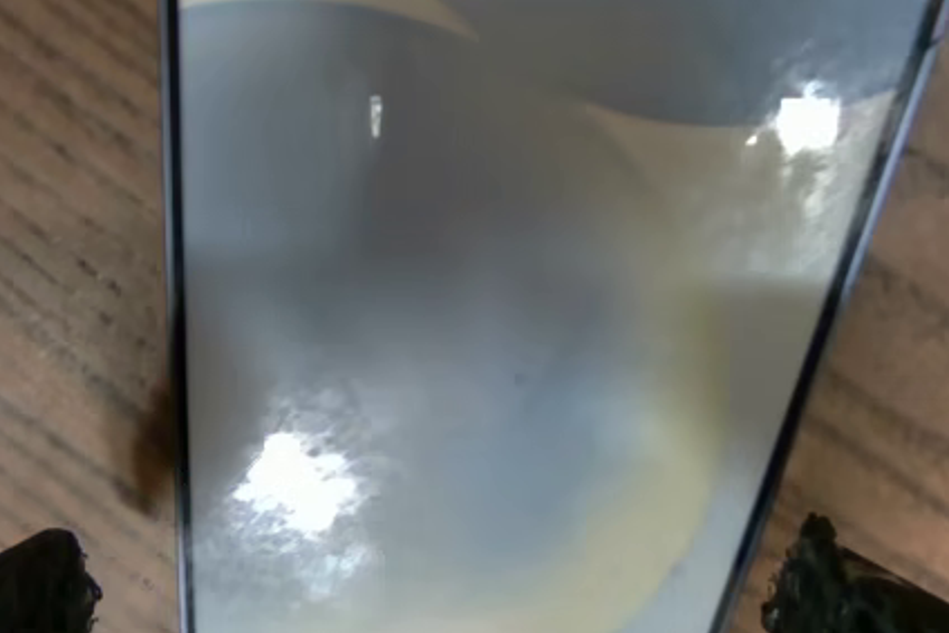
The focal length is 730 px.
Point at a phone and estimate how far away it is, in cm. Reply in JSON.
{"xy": [536, 121], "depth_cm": 7.9}
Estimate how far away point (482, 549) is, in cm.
9.9
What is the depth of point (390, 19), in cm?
7.5
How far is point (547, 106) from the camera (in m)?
0.078
